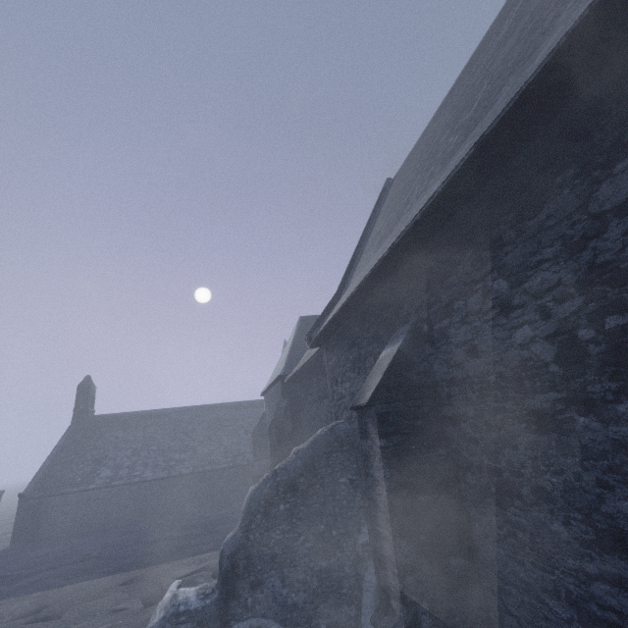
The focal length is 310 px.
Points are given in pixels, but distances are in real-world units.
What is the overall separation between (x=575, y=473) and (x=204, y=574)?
47.4 ft

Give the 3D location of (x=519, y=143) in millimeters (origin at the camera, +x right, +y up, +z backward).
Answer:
(2061, 1707, -3148)

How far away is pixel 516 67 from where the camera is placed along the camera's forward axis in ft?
13.9

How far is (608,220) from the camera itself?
8.04 feet

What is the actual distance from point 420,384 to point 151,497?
94.1 ft

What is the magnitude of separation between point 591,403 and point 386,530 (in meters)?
2.68

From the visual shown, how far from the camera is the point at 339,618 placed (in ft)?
19.7

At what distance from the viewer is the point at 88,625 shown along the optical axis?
9.52 metres

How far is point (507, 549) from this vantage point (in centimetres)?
339

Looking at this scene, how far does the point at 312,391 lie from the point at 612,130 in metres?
11.4

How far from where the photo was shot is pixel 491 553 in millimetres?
3600

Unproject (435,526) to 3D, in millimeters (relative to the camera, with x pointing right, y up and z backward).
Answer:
(1494, -2619, -3871)

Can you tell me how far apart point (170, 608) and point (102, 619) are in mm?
7135

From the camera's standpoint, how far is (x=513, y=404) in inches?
129

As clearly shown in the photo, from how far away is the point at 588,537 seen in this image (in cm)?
264

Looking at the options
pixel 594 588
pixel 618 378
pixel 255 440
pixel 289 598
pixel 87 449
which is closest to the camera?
pixel 618 378

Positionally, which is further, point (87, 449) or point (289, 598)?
point (87, 449)

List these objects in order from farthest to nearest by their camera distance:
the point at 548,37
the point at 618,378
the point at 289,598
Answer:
the point at 289,598, the point at 548,37, the point at 618,378

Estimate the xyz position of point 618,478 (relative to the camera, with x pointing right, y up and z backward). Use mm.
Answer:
(2354, -1270, -2426)

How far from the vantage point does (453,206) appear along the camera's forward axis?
3934 mm

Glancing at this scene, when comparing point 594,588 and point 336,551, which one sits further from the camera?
point 336,551

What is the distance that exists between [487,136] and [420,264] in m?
2.00
